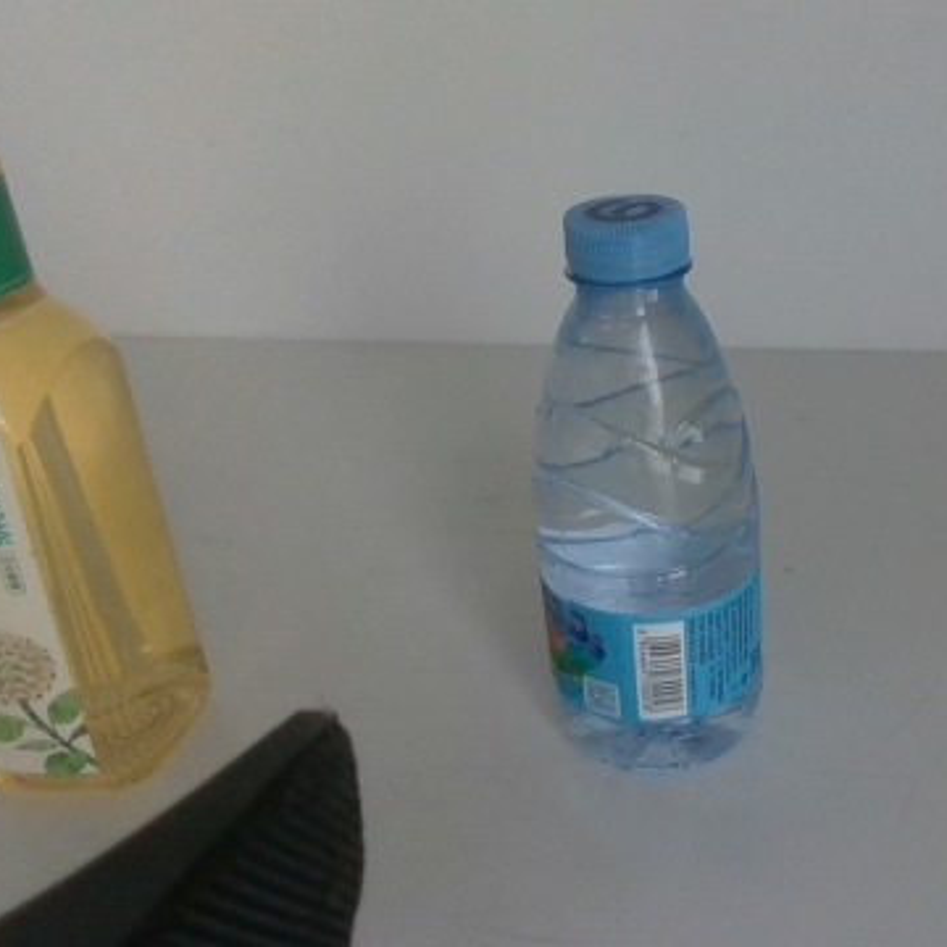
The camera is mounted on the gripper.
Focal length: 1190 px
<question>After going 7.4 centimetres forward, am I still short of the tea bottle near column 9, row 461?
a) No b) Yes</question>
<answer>b)</answer>
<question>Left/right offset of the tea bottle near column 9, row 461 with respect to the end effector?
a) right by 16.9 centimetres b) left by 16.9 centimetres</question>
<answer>b)</answer>
